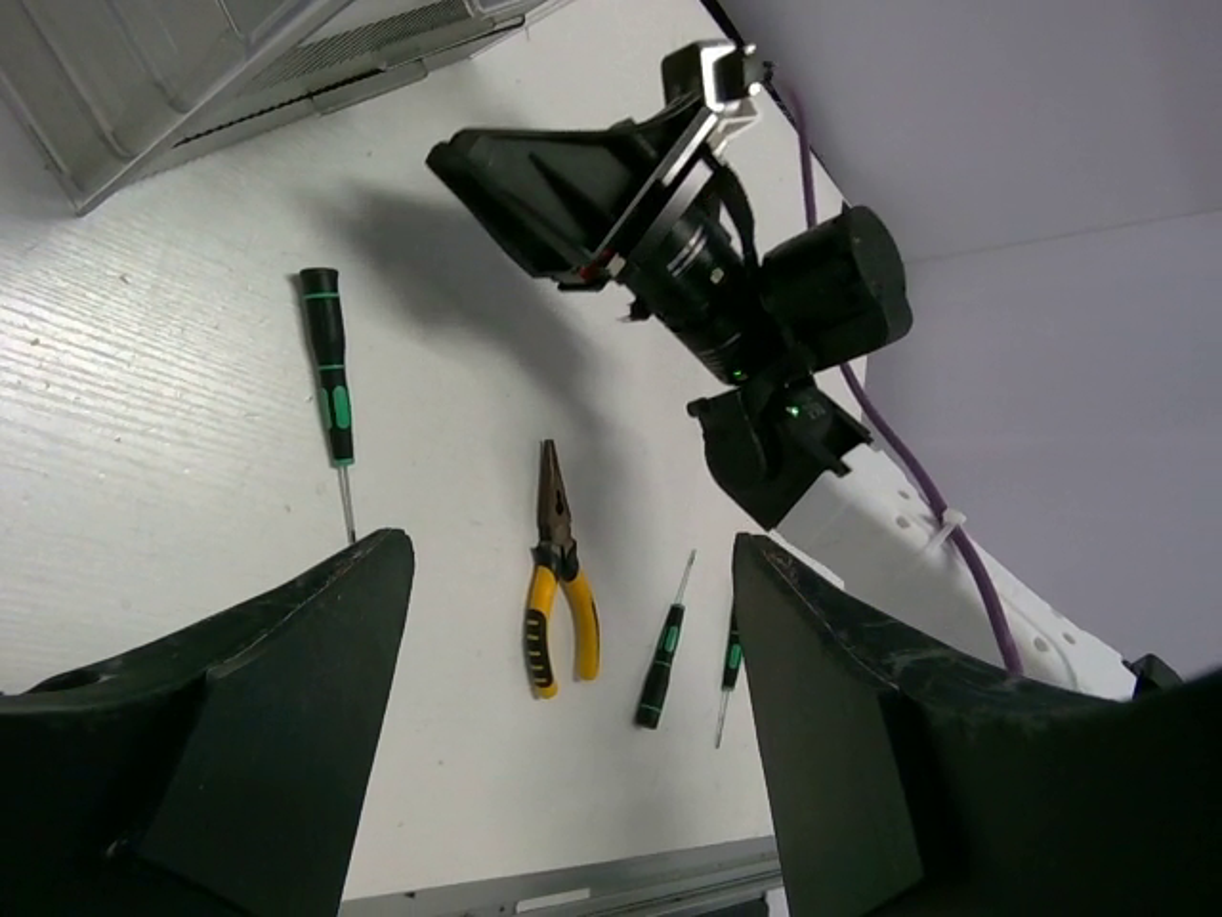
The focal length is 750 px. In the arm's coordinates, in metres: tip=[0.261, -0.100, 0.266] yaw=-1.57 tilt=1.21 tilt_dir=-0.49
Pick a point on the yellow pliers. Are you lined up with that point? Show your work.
Yellow pliers: pixel (558, 564)
Going straight down, the gripper lands at: (113, 535)
Error right in the image ≈ 0.254 m
Error up in the image ≈ -0.019 m
Image right, in the arm's axes = (cos(yaw), sin(yaw)) = (cos(-1.57), sin(-1.57)) = (0.001, -1.000)
Image up, in the arm's axes = (-sin(yaw), cos(yaw)) = (1.000, 0.001)
Move = error right · image right + error up · image up = 0.254 · (0.001, -1.000) + (-0.019) · (1.000, 0.001) = (-0.019, -0.254) m
Goal = tip + move = (0.261, -0.100) + (-0.019, -0.254) = (0.242, -0.354) m
Distance to move = √((-0.019)² + (-0.254)²) = 0.255 m
Lined up (within 0.02 m)? 0.255 ≥ 0.02, so no
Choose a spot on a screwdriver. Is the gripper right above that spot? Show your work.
Screwdriver: pixel (319, 281)
Going straight down, the gripper lands at: (113, 535)
Error right in the image ≈ 0.076 m
Error up in the image ≈ 0.123 m
Image right, in the arm's axes = (cos(yaw), sin(yaw)) = (cos(-1.57), sin(-1.57)) = (0.001, -1.000)
Image up, in the arm's axes = (-sin(yaw), cos(yaw)) = (1.000, 0.001)
Move = error right · image right + error up · image up = 0.076 · (0.001, -1.000) + 0.123 · (1.000, 0.001) = (0.123, -0.076) m
Goal = tip + move = (0.261, -0.100) + (0.123, -0.076) = (0.384, -0.176) m
Distance to move = √(0.123² + (-0.076)²) = 0.145 m
Lined up (within 0.02 m)? 0.145 ≥ 0.02, so no
